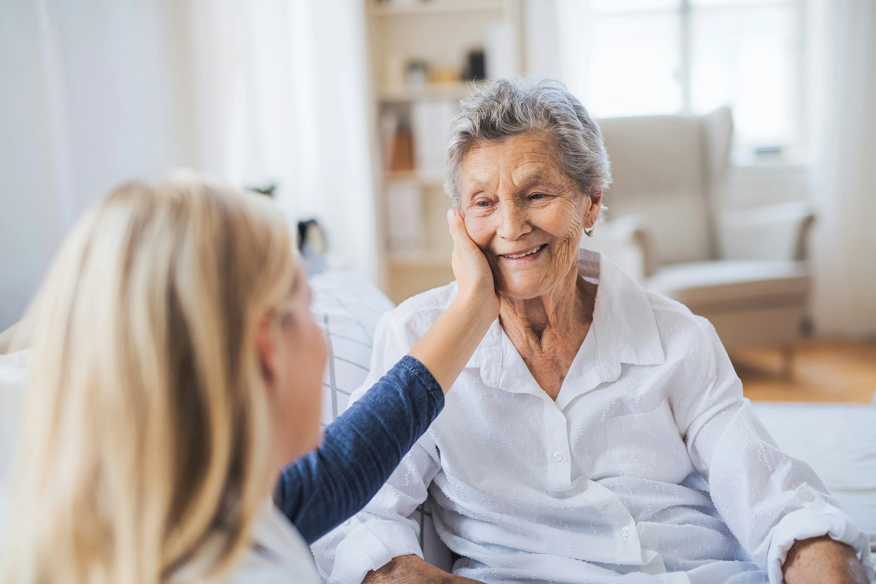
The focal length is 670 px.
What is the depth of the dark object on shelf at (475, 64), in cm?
392.6
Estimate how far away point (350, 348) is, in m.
1.450
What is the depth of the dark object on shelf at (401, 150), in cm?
400.8
